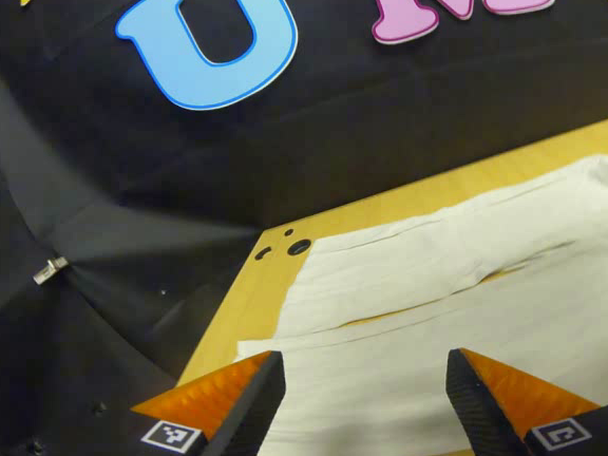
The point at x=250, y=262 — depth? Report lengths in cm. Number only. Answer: 76.0
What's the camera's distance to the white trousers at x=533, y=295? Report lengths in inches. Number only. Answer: 12.0
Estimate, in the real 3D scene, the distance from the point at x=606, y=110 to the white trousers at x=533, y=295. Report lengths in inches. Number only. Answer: 22.7
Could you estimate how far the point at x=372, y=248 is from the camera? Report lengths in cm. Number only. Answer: 56.2
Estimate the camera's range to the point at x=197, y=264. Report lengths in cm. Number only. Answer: 87.0
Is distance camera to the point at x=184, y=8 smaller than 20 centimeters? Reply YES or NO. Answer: NO.
